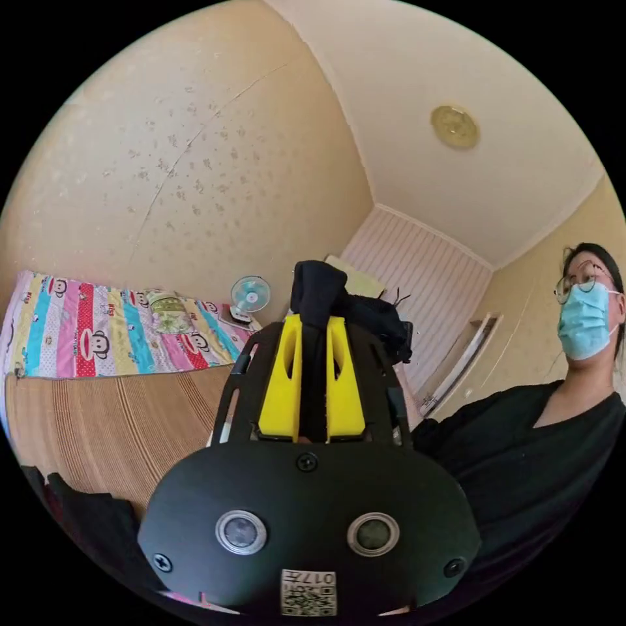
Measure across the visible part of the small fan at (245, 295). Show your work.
Real size ~ 37.5 cm
Opposite edges: (234, 285), (260, 309)
Size in the image = sqrt((260 - 234)**2 + (309 - 285)**2) = 35 px
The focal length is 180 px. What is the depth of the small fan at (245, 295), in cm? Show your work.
Depth = focal length * real size / size in the image = 180 * 37.5 / 35 = 192.9 cm
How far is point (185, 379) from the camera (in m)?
0.877
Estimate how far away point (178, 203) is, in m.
1.040
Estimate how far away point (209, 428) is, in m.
0.739
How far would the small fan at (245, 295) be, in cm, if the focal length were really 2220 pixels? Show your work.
Depth = focal length * real size / size in the image = 2220 * 37.5 / 35 = 2378.6 cm
